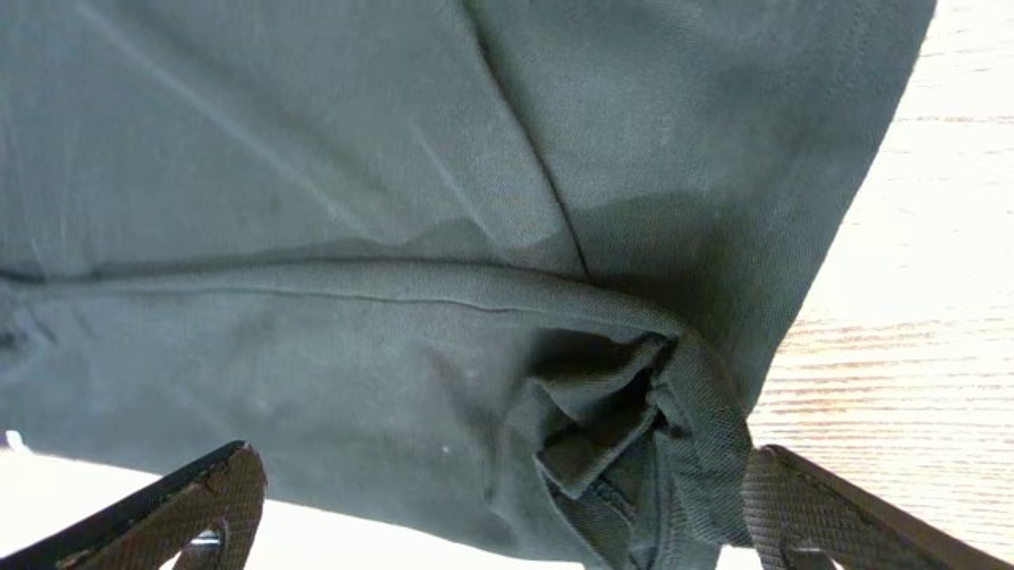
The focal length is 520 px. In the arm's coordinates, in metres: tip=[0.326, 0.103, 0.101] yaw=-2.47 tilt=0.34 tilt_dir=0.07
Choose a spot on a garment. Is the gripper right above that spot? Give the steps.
Garment: pixel (417, 236)
Going straight down, the gripper lands at: (581, 314)
Offset right in the picture ≈ -0.068 m
Offset up in the picture ≈ 0.025 m
Picture right, in the arm's axes = (cos(yaw), sin(yaw)) = (cos(-2.47), sin(-2.47)) = (-0.783, -0.622)
Picture up, in the arm's axes = (-sin(yaw), cos(yaw)) = (0.622, -0.783)
Move = offset right × picture right + offset up × picture up = -0.068 × (-0.783, -0.622) + 0.025 × (0.622, -0.783) = (0.069, 0.023) m
Target = tip + move = (0.326, 0.103) + (0.069, 0.023) = (0.395, 0.126) m
Distance to move = √(0.069² + 0.023²) = 0.073 m
Lined up (within 0.02 m)? 0.073 ≥ 0.02, so no
